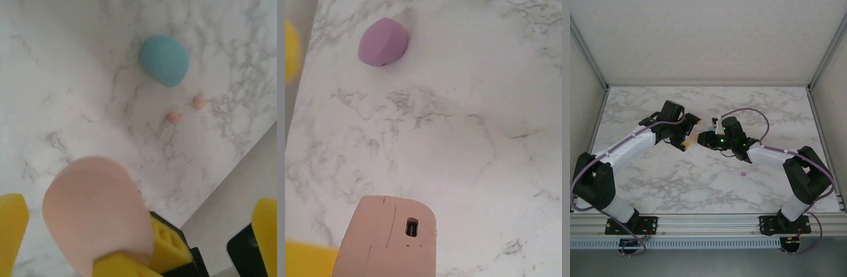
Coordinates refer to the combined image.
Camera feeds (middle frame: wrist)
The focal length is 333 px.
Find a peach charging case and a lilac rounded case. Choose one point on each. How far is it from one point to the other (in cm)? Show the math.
Peach charging case: pixel (384, 254), depth ≈ 8.0 cm
Lilac rounded case: pixel (382, 42), depth ≈ 32.1 cm
Gap across the image ≈ 15.2 cm
Depth gap = 32.1 - 8.0 = 24.1 cm
Straight-line distance = √(gap across the image² + depth gap²) = √(15.2² + 24.1²) = 28.5 cm
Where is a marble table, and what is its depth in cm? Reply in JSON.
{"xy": [510, 111], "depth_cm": 22.1}
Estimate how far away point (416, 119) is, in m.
0.301
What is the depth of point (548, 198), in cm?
19.2
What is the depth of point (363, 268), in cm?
7.8
